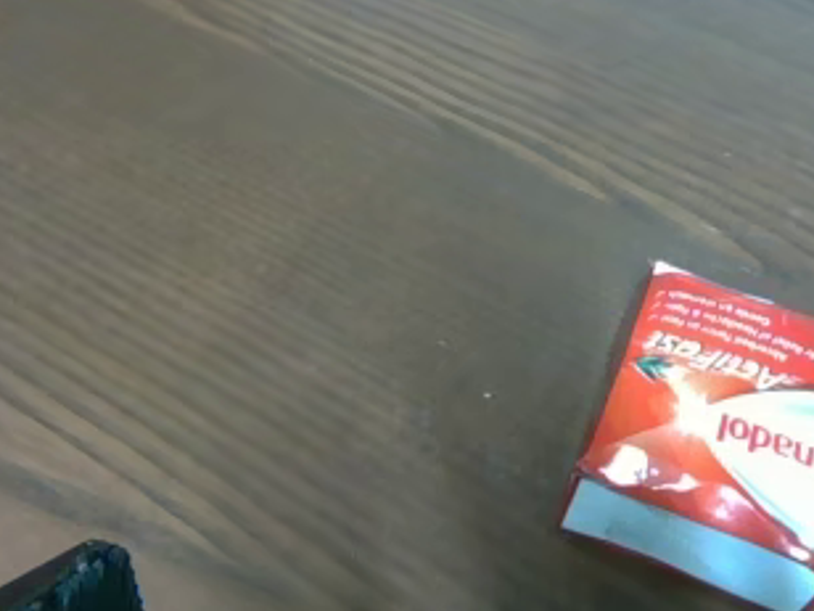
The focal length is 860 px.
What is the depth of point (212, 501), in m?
0.23
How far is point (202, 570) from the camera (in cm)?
21.7
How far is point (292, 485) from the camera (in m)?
0.24
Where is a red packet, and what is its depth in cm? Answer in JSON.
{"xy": [717, 464], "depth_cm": 22.1}
